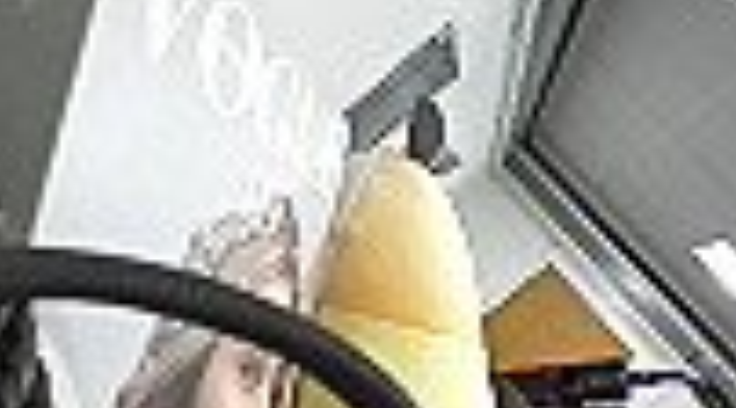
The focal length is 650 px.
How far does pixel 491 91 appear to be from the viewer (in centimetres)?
256.2

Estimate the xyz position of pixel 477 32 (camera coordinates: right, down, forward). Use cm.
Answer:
(30.4, -48.6, 191.3)

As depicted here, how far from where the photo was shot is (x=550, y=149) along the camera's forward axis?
3.797m

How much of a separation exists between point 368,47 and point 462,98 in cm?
93.4

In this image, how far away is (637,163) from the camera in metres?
3.072

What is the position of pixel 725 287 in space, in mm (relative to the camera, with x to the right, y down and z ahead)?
(1668, 398, 3285)

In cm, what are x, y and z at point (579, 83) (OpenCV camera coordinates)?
(90.1, -51.8, 295.5)

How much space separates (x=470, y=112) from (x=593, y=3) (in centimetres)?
56.5

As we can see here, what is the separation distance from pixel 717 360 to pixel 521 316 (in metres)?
1.011

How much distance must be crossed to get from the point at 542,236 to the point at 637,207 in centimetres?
57.1

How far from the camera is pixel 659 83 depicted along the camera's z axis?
2.464 meters

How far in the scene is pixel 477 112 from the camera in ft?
8.871

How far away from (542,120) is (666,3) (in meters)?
1.494

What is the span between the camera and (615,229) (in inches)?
151.14

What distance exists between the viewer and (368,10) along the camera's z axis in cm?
136.4

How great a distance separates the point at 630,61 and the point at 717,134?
1.277ft

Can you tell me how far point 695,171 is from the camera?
270.3 centimetres

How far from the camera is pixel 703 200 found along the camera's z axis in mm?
2829
